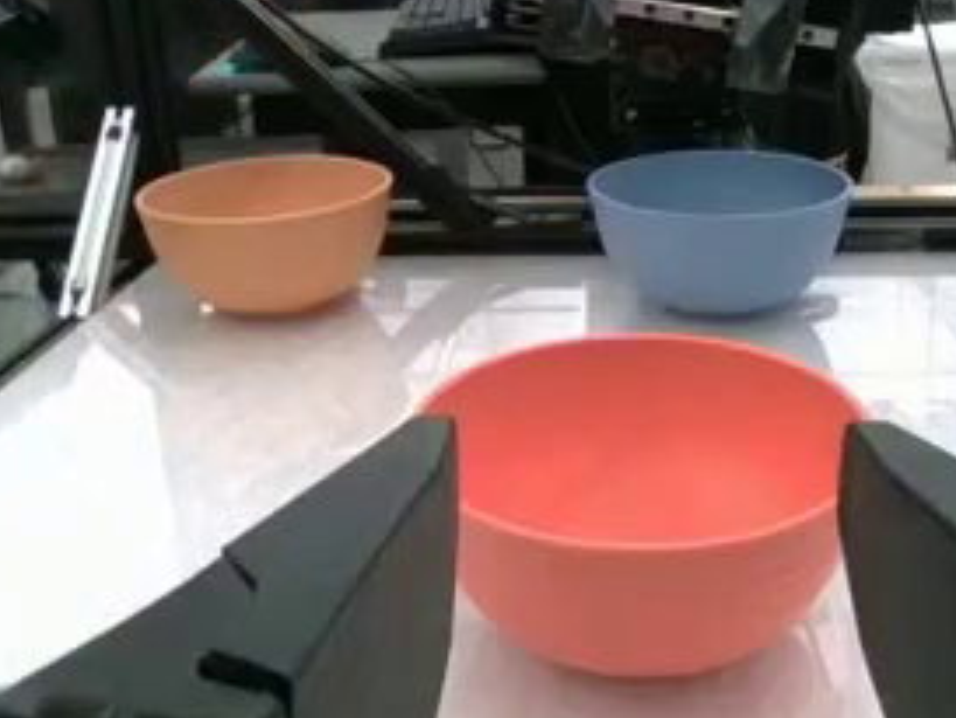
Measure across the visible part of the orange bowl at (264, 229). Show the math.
Real span: about 13.3 cm
Endpoints: (148, 234), (383, 234)
Apparent span = 383 - 148 = 235 px
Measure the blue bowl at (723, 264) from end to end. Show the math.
Real span: about 12.9 cm
Endpoints: (600, 232), (838, 232)
Apparent span = 838 - 600 = 238 px
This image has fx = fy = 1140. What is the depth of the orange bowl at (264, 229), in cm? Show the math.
Distance = focal length * real span / apparent span = 1140 * 13.3 / 235 = 64.5 cm
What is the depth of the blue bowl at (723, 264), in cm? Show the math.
Distance = focal length * real span / apparent span = 1140 * 12.9 / 238 = 61.8 cm
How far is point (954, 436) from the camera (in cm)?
49.5
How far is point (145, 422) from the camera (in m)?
0.554
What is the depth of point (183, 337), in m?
0.645
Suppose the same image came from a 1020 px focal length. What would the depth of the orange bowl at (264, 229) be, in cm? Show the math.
Distance = focal length * real span / apparent span = 1020 * 13.3 / 235 = 57.7 cm
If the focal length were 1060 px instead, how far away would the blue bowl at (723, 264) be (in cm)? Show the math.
Distance = focal length * real span / apparent span = 1060 * 12.9 / 238 = 57.5 cm
